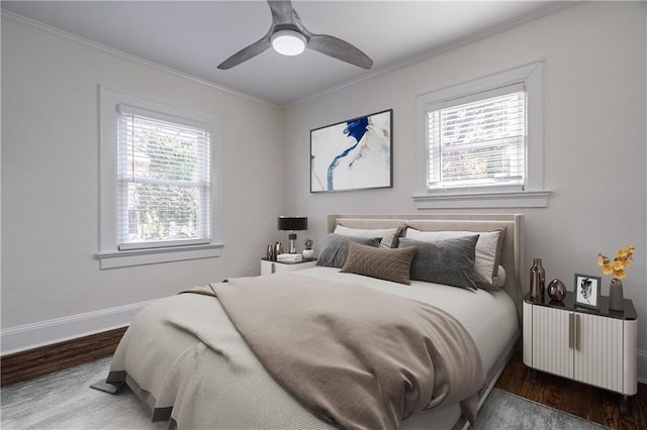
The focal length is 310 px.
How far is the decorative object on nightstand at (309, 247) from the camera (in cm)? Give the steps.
Endpoints: (308, 238), (308, 259)
Real size ≈ 28.5 cm
Size in pixels = 259 - 238 = 21 px
Depth = focal length · real size / size in pixels = 310 · 28.5 / 21 = 420.7 cm
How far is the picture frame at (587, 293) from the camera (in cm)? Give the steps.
Endpoints: (587, 275), (587, 307)
Real size ≈ 21.0 cm
Size in pixels = 307 - 275 = 32 px
Depth = focal length · real size / size in pixels = 310 · 21.0 / 32 = 203.4 cm
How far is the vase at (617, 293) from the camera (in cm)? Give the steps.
Endpoints: (616, 278), (616, 312)
Real size ≈ 20.6 cm
Size in pixels = 312 - 278 = 34 px
Depth = focal length · real size / size in pixels = 310 · 20.6 / 34 = 187.8 cm
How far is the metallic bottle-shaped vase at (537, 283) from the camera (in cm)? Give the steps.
Endpoints: (537, 258), (537, 302)
Real size ≈ 32.2 cm
Size in pixels = 302 - 258 = 44 px
Depth = focal length · real size / size in pixels = 310 · 32.2 / 44 = 226.9 cm
